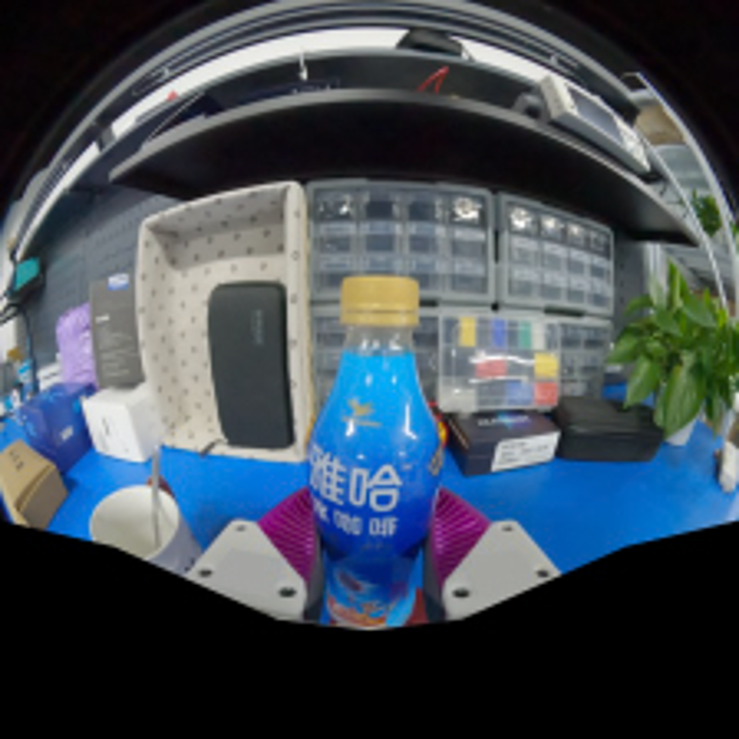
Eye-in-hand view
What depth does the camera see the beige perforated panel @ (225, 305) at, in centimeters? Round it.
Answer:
The beige perforated panel @ (225, 305) sits about 31 cm away.
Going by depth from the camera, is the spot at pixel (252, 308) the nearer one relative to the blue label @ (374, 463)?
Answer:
No
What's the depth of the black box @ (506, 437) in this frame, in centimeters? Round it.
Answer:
Roughly 33 cm from the viewpoint.
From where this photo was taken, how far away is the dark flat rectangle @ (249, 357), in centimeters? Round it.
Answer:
Around 33 cm.
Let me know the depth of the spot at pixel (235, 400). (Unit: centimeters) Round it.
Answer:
34 cm or so.
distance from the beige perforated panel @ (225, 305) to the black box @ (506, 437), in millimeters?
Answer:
Roughly 380 mm in a straight line.
